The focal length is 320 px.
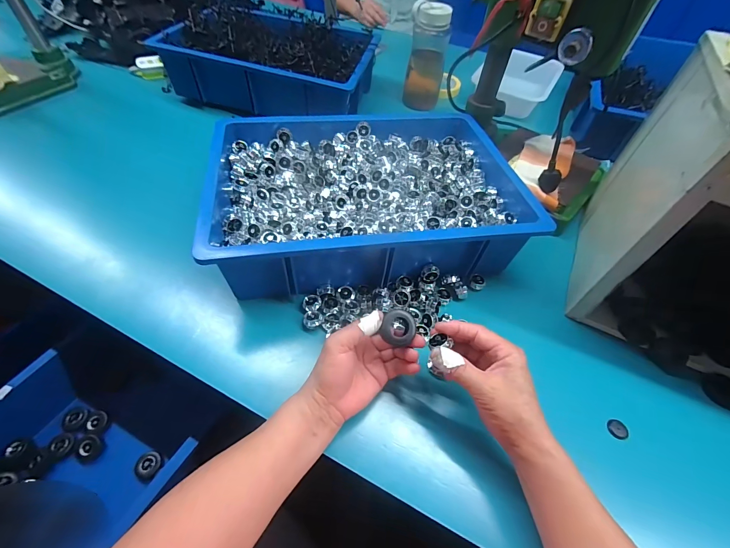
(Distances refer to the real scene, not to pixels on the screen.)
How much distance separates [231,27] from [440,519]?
38.27 inches

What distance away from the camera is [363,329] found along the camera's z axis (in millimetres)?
329

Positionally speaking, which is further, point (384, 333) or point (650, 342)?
point (650, 342)

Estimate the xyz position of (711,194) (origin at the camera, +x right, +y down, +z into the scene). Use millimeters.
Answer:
(313, -72, 293)

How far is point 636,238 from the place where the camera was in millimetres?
358

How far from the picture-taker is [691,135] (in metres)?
0.343

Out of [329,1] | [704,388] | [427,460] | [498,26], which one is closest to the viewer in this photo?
[427,460]

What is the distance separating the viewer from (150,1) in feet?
3.184

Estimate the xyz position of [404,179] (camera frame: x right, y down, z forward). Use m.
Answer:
(0.064, -0.154, 0.528)

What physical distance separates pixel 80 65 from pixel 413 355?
3.666 feet

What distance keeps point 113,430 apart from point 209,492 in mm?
424

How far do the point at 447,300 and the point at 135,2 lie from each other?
1.273 meters

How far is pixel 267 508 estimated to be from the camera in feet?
0.959

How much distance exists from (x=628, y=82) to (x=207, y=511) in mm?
1268

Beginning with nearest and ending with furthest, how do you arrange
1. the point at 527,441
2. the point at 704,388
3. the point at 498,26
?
the point at 527,441
the point at 704,388
the point at 498,26

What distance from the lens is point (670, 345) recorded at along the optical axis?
0.422 metres

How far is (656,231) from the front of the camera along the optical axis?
0.338 metres

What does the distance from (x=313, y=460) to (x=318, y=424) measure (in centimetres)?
3.7

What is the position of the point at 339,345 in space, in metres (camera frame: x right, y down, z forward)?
(-0.025, 0.071, 0.322)

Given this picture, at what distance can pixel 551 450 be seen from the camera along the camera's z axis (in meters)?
0.275

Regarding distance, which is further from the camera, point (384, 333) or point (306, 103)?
point (306, 103)

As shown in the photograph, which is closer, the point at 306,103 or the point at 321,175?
the point at 321,175

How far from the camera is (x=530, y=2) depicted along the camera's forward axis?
482 millimetres
